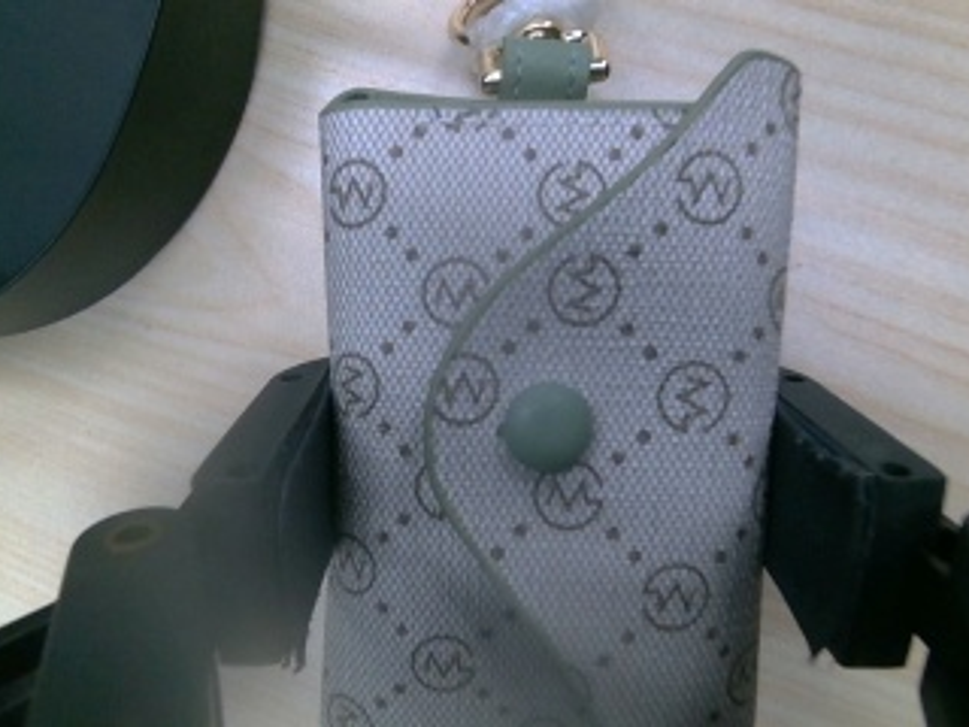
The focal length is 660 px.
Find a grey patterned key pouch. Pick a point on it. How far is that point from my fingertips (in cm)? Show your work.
Where the fingertips would meet: at (526, 401), depth ≈ 11.2 cm
Grey patterned key pouch: at (561, 395), depth ≈ 7.7 cm
Ahead = object depth - fingertip depth = 7.7 - 11.2 = -3.5 cm
Right of the fingertips ≈ 0.1 cm
Down from the fingertips ≈ -0.3 cm
Straight-line distance = √(ahead² + right² + down²) = √((-3.5)² + 0.1² + (-0.3)²) = 3.5 cm
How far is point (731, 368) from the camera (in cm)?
7.7
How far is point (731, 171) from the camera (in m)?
0.074
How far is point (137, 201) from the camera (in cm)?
11.9
